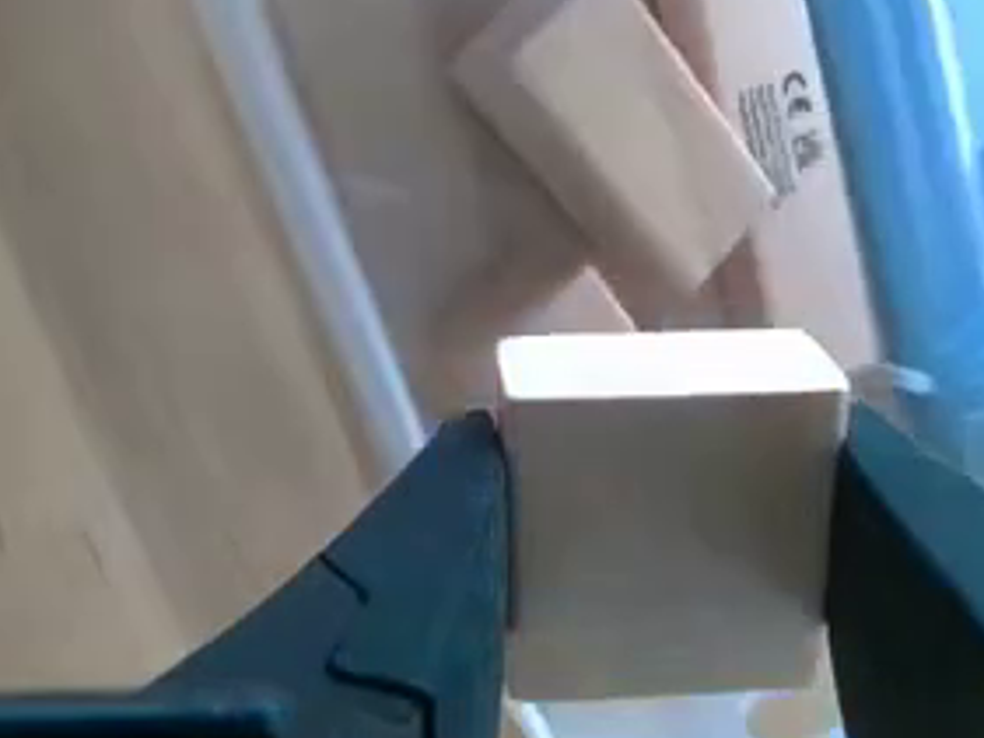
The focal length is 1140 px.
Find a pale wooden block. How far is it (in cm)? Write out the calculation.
Location: (674, 428)
Edges: (671, 332), (682, 689)
Size in pixels = √((682 − 671)² + (689 − 332)²) = 357 px
Real size ≈ 3.4 cm
Depth = focal length × real size ÷ size in pixels = 1140 × 3.4 ÷ 357 = 10.9 cm
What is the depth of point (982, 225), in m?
0.257
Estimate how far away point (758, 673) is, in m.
0.106
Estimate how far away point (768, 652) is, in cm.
10.5
